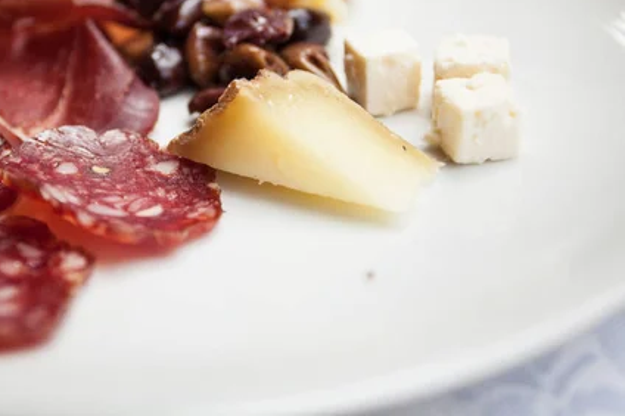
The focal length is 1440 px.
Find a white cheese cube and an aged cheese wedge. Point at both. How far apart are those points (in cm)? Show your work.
White cheese cube: pixel (475, 118), depth ≈ 32.5 cm
Aged cheese wedge: pixel (307, 142), depth ≈ 31.9 cm
Offset in the image plane ≈ 3.9 cm
Depth offset = 32.5 − 31.9 = 0.6 cm
Distance = √(offset in the image plane² + depth offset²) = √(3.9² + 0.6²) = 3.9 cm
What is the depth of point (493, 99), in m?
0.328
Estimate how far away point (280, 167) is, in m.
0.321
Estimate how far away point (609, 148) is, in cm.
32.7
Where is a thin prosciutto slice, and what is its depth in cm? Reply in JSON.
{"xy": [49, 78], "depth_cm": 37.8}
